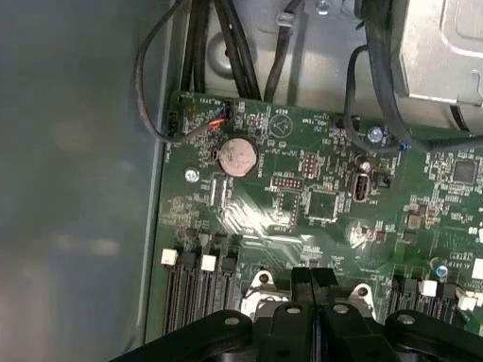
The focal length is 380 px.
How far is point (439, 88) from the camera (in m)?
0.119
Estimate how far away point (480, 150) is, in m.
0.205
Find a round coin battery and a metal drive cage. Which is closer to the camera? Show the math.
Round coin battery: at (238, 156), depth ≈ 19.9 cm
Metal drive cage: at (479, 3), depth ≈ 11.6 cm
Compare the depths: 11.6 < 19.9
Closer to the camera: metal drive cage
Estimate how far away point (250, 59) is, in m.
0.209
